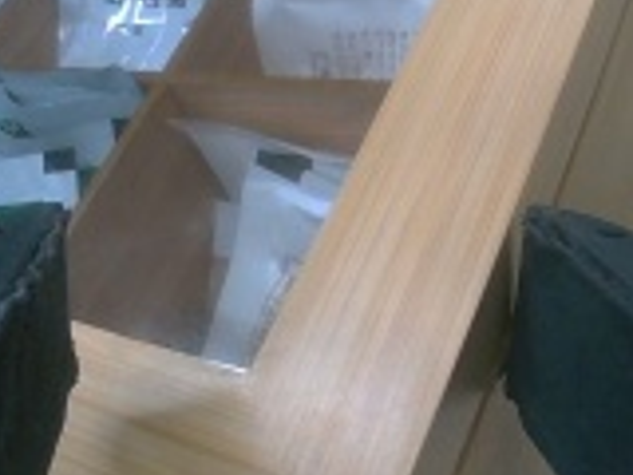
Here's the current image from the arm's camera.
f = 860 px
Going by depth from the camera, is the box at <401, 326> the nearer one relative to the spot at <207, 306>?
yes

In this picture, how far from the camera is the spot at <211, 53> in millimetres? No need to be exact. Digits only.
173

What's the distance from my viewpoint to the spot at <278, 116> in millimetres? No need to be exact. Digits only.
157

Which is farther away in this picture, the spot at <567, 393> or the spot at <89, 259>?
spot at <89, 259>

